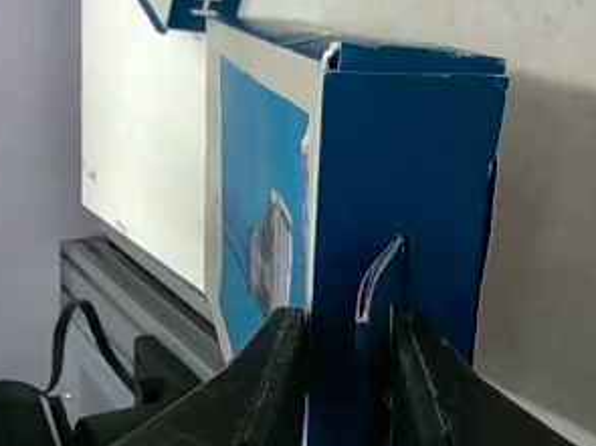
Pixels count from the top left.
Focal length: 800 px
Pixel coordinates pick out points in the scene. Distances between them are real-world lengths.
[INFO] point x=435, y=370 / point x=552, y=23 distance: 0.14 m
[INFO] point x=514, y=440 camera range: 0.08 m
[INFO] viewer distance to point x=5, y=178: 0.64 m
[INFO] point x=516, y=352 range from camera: 0.23 m
